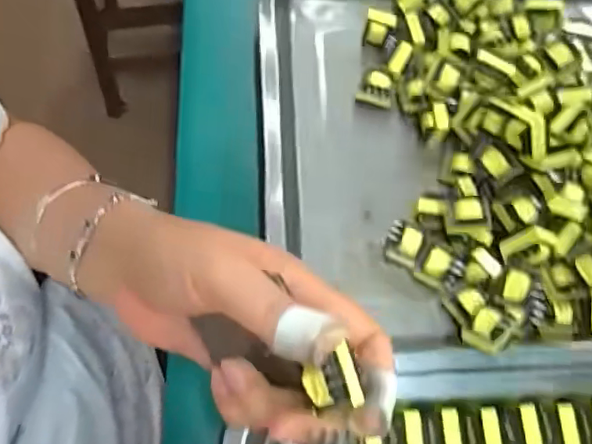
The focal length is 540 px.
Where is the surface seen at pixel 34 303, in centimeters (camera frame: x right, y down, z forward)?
(-15.5, 4.8, 32.1)

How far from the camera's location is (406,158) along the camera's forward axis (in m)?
0.356

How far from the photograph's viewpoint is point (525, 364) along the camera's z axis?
29.2cm

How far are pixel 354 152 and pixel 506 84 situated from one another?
106 millimetres

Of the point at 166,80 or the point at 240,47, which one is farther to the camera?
the point at 166,80

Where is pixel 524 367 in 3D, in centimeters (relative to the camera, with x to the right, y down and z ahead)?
(12.3, 7.8, 29.1)

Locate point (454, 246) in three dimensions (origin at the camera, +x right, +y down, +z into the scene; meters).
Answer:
(0.094, 0.015, 0.322)

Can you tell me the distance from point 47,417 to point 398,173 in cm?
27.2

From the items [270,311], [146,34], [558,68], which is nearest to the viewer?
[270,311]

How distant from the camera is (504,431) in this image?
278 mm

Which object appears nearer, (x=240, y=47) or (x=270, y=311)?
(x=270, y=311)

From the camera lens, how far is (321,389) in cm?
19.5

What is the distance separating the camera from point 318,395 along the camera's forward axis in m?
0.197

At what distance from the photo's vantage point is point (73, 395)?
357 mm

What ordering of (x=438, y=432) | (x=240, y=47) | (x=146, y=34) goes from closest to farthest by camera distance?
(x=438, y=432), (x=240, y=47), (x=146, y=34)

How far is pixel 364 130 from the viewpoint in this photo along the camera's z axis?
1.214 ft

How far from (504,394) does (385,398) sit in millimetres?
119

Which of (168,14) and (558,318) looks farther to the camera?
(168,14)

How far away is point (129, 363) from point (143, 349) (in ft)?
0.064

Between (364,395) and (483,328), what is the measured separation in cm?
11.6

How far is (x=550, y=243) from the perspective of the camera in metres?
0.288

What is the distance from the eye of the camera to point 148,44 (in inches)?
47.93

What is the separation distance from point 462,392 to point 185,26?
0.980 ft
